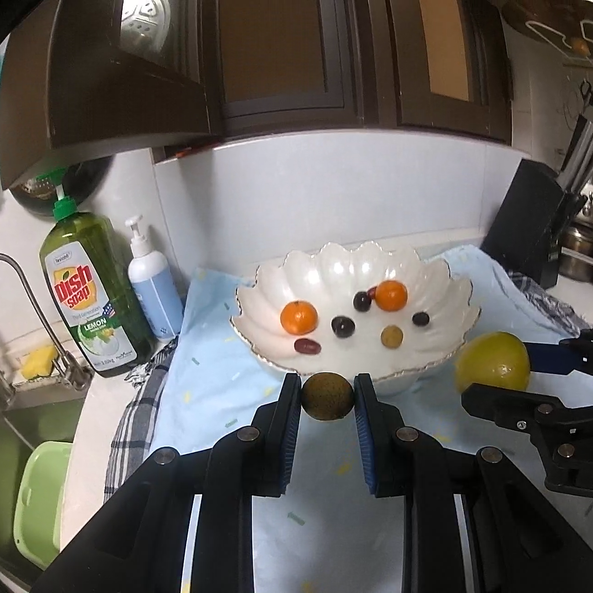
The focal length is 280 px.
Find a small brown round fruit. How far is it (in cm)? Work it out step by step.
Position in the image: (327, 395)
Endpoints: (327, 372), (327, 421)
Size in pixels = 421 − 372 = 49 px
Actual size ≈ 2.1 cm
Distance = focal length × actual size / size in pixels = 280 × 2.1 / 49 = 12.0 cm
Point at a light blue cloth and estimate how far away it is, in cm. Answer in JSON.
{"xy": [212, 383], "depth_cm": 29.7}
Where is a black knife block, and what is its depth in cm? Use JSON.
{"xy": [531, 242], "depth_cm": 39.1}
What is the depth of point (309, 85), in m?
0.417
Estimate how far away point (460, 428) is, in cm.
22.7
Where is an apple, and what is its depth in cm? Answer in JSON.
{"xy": [491, 367], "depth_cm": 12.5}
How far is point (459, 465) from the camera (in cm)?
6.7
